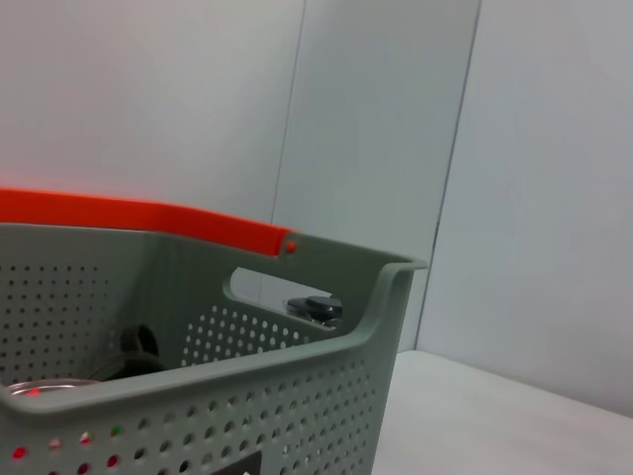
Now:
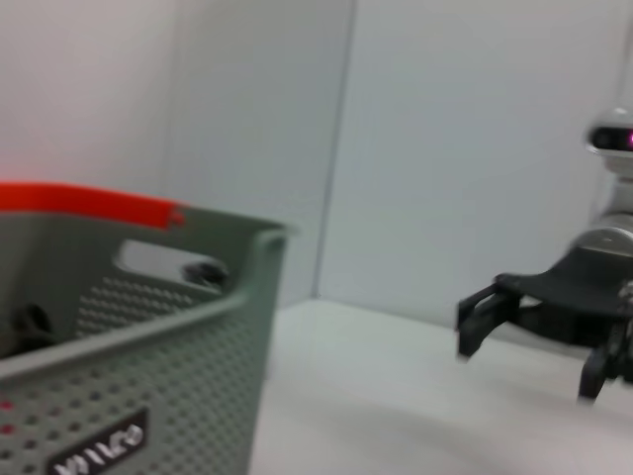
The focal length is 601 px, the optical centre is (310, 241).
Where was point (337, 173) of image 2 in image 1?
[451, 215]
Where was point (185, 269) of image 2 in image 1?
[291, 304]
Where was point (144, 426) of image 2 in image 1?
[252, 474]
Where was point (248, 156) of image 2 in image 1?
[361, 192]
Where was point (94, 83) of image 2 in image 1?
[216, 109]
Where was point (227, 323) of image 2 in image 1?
[347, 363]
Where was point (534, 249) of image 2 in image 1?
out of view
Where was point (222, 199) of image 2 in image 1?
[331, 234]
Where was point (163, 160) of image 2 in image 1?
[277, 191]
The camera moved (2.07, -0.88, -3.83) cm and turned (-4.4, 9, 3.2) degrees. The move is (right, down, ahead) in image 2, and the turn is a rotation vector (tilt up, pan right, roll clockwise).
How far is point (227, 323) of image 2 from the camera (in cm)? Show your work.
Same point in image 1: (347, 363)
Lens distortion: small
With the camera's turn undone = (347, 363) rotated by (4.4, -9, -3.2) degrees = (258, 316)
Disparity in x = 258 - 227 = 31 px
Pixels from centre = 258 - 310 = -52 px
Depth = (focal length * move right - pixels from centre * move ahead) / disparity = (601 * 2.07 - (-52) * (-3.83)) / 31 = (1244.07 - 199.16) / 31 = 1044.91 / 31 = 33.7 cm
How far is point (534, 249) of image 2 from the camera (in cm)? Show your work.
Same point in image 1: out of view, so can't triangulate
Depth: about 87.8 cm
